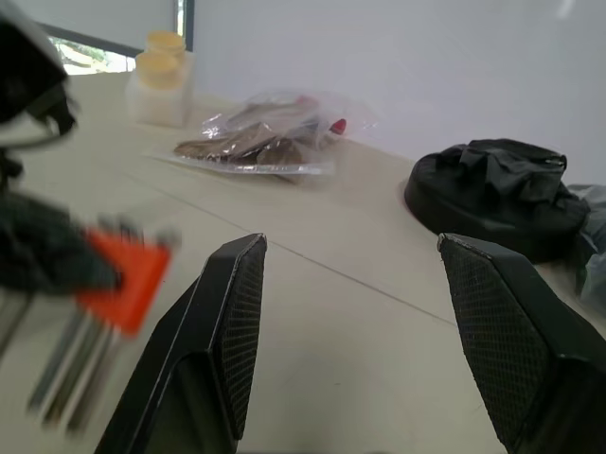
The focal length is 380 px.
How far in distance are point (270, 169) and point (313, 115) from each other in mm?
161

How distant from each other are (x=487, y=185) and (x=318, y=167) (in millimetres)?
205

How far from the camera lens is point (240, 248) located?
84mm

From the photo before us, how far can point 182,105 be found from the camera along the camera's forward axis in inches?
21.63

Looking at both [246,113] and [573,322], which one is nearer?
[573,322]

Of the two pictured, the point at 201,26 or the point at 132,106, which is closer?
the point at 132,106

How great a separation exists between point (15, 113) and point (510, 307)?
188mm

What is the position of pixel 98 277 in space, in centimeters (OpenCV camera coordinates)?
(-6.7, 1.7, 12.3)

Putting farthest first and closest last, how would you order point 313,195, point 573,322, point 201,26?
1. point 201,26
2. point 313,195
3. point 573,322

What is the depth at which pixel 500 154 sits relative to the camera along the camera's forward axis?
42.2cm

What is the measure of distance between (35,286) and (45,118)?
8.0cm

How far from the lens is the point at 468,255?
84mm

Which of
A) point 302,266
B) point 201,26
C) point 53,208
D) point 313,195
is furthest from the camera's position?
point 201,26

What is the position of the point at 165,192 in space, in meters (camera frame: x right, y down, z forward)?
(-0.140, -0.035, 0.387)

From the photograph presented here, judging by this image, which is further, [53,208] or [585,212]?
[585,212]

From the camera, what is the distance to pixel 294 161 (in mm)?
464

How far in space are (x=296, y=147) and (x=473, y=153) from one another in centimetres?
21.3

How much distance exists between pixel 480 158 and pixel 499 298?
15.85 inches

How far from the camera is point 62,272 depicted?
0.398 feet

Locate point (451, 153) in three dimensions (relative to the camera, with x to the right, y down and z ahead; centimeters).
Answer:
(18.4, -8.8, 45.0)

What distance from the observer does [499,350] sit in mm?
70

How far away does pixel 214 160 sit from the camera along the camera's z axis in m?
0.440

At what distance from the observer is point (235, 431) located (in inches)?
2.68
